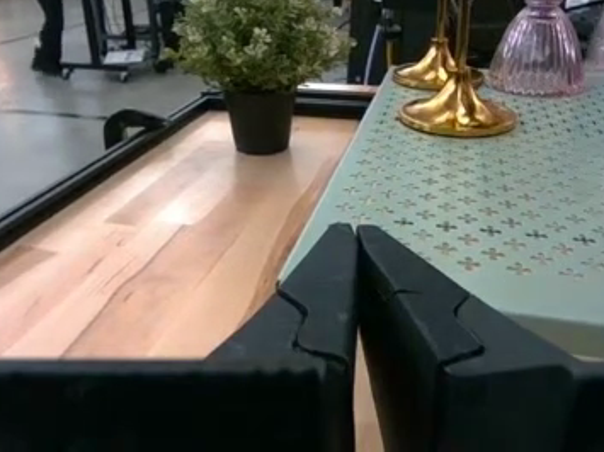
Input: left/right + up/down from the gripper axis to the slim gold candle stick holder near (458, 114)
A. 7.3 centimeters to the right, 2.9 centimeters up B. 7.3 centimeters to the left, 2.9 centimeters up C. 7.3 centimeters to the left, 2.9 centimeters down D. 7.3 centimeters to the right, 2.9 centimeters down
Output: D
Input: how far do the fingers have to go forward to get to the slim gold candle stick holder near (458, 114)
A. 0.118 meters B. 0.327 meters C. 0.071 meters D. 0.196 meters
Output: D
